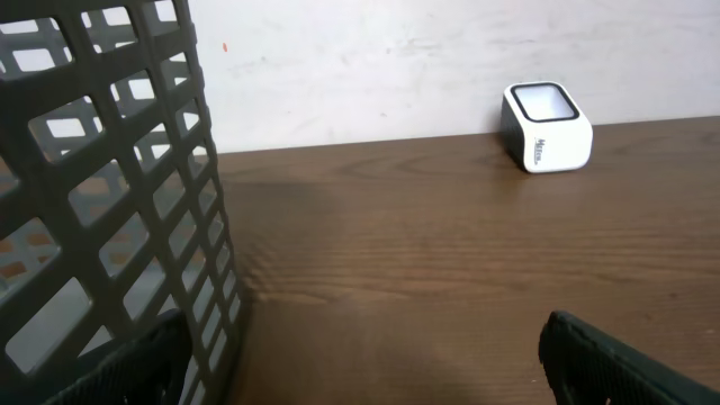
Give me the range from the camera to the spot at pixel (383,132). Depth: 59.7 cm.
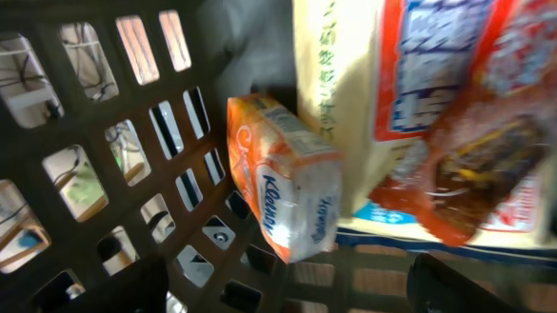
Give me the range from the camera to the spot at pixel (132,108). Depth: 12.4 cm.
